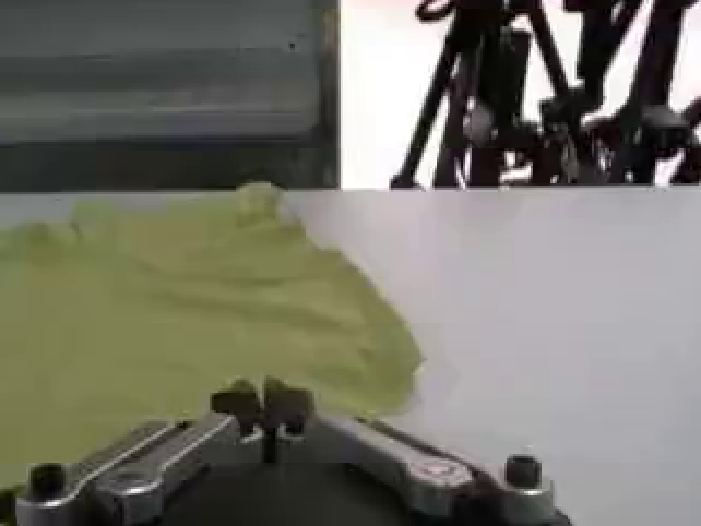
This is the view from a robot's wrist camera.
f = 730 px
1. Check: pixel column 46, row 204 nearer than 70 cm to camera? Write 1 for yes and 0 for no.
1
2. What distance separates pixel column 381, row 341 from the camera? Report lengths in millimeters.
Maybe 350 mm.
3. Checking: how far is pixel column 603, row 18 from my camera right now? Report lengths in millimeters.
Close to 1073 mm.
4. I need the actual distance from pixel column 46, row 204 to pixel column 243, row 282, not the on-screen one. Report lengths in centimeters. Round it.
My estimate is 21 cm.
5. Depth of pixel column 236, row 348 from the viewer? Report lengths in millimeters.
Around 347 mm.
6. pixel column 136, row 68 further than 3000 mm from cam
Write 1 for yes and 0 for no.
0
